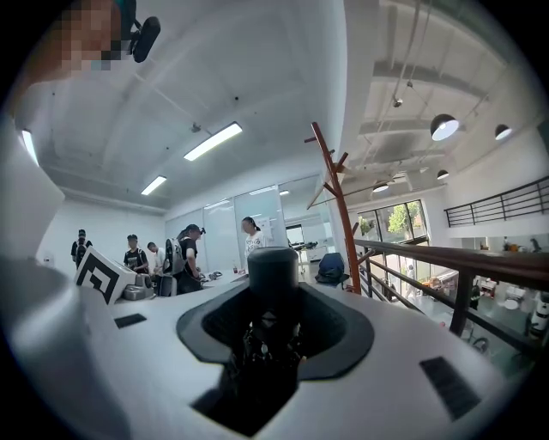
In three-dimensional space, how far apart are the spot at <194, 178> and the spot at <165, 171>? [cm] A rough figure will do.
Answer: 92 centimetres
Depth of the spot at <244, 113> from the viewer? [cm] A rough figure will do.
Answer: 210 centimetres
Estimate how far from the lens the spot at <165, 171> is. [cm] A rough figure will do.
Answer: 301 centimetres
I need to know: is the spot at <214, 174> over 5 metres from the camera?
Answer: Nope
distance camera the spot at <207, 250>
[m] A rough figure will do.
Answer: 3.15 metres
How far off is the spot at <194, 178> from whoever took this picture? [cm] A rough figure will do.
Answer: 355 centimetres
